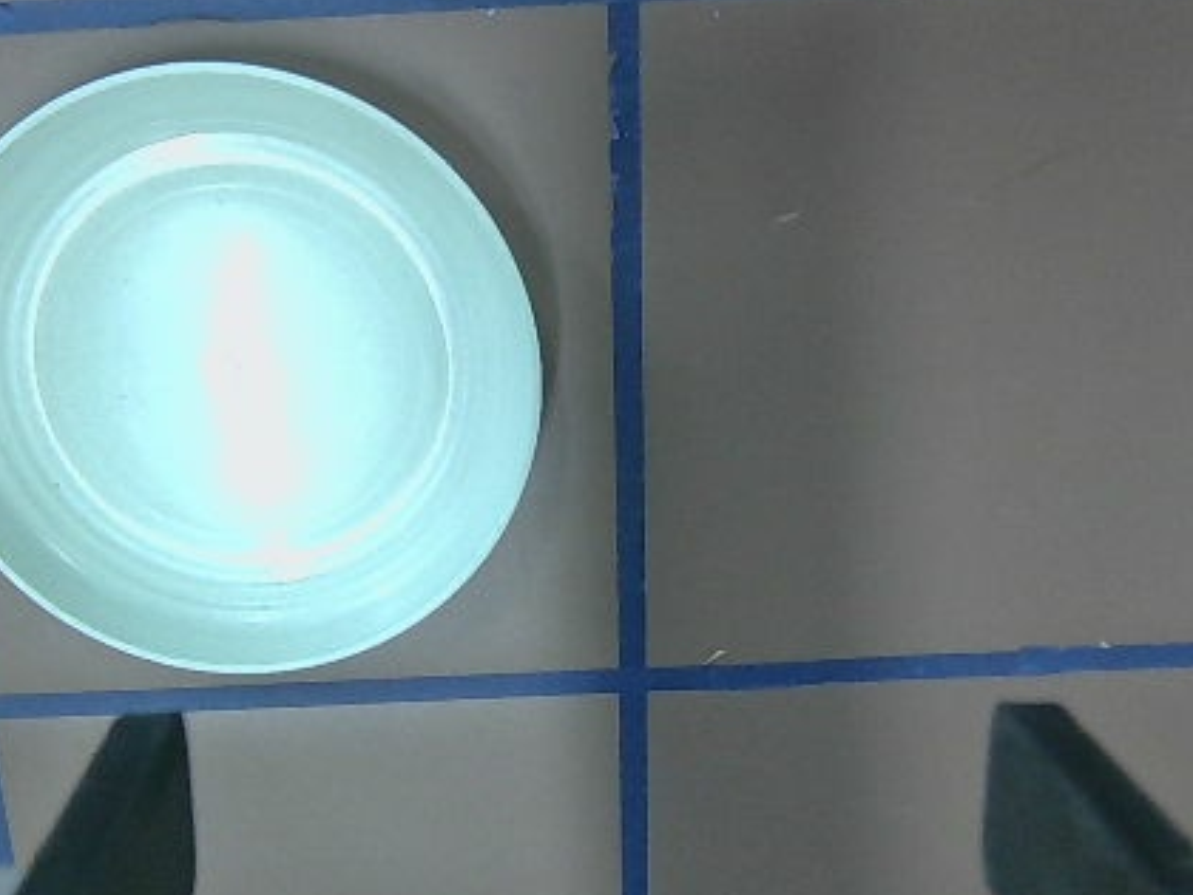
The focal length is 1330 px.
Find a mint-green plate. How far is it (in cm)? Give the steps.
Pixel: (225, 359)
Edge pixels: (224, 63), (224, 671)
Size in the image = 671 − 63 = 608 px
Actual size ≈ 19.5 cm
Distance = focal length × actual size ÷ size in the image = 1330 × 19.5 ÷ 608 = 42.7 cm
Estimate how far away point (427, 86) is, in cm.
40.8
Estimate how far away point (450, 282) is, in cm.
41.4
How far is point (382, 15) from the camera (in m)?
0.40
